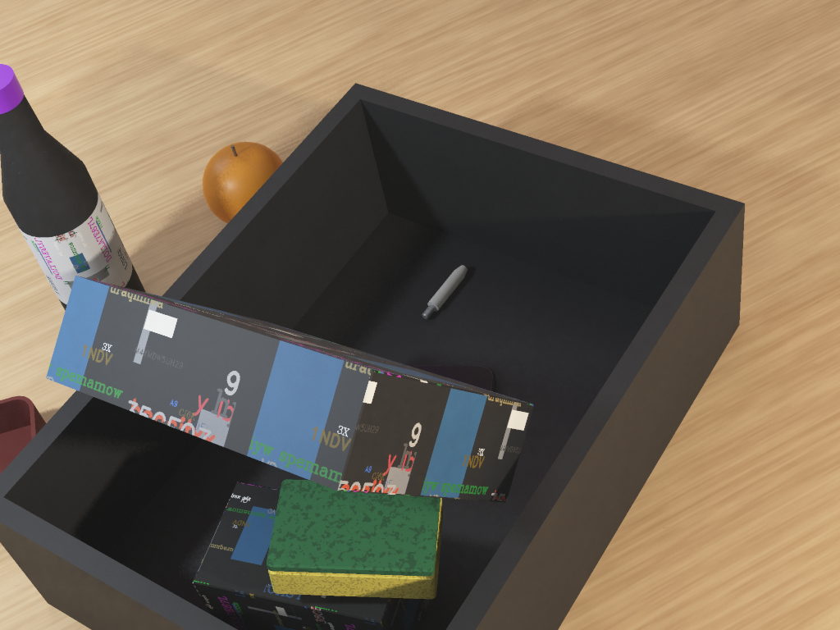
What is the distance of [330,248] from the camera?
977mm

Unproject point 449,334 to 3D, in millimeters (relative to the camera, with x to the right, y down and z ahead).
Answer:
(21, 14, 943)

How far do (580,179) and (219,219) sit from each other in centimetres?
32.8

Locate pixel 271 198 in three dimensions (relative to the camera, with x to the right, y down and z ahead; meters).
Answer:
(-0.101, -0.079, 0.892)

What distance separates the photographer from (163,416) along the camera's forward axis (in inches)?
26.05

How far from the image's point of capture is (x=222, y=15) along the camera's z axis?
48.76 inches

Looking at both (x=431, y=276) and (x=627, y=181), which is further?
(x=431, y=276)

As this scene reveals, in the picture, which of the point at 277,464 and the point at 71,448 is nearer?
the point at 277,464

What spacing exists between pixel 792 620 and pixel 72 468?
0.44 metres

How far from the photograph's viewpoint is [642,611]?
2.582 ft

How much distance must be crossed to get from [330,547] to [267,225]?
26.9 cm

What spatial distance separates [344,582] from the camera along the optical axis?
2.344ft

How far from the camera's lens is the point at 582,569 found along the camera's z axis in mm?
788

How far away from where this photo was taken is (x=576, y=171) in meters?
0.87

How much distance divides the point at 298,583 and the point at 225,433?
4.81 inches

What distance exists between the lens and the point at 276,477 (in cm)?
88.7

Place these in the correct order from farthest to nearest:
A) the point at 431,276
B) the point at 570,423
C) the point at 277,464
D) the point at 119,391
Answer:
1. the point at 431,276
2. the point at 570,423
3. the point at 119,391
4. the point at 277,464
